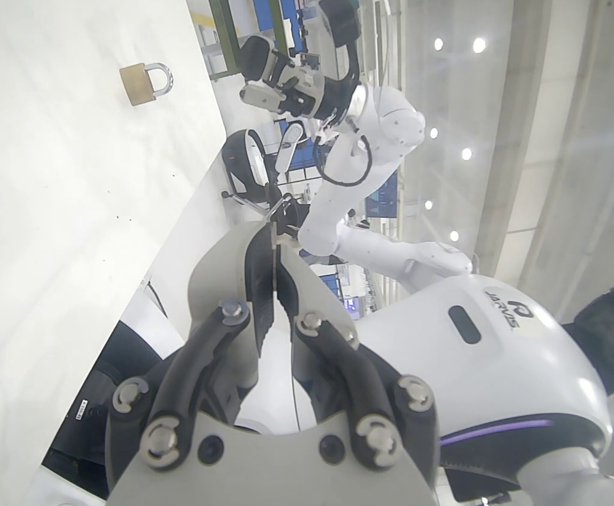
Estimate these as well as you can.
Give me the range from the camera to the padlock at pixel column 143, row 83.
33.4 centimetres
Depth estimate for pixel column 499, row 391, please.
36.3 centimetres
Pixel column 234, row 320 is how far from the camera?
8.9 centimetres
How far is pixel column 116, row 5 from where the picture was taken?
32.7 centimetres
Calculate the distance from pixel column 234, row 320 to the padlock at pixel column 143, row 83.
38.6 centimetres
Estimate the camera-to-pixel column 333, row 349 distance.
8.5 centimetres
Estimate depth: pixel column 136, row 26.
37.0 centimetres
